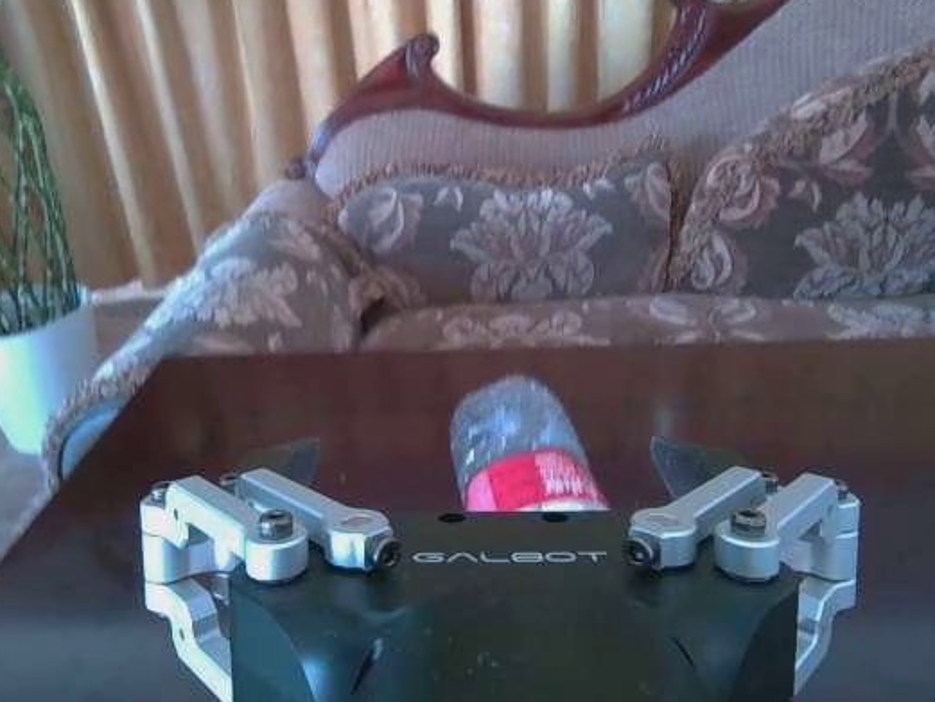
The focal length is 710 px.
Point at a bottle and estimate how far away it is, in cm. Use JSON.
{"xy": [519, 449], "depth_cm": 31.3}
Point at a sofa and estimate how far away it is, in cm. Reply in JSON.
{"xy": [629, 216], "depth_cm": 140.3}
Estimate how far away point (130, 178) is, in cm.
224.3
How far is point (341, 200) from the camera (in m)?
1.445
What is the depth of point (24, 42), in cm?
208.3
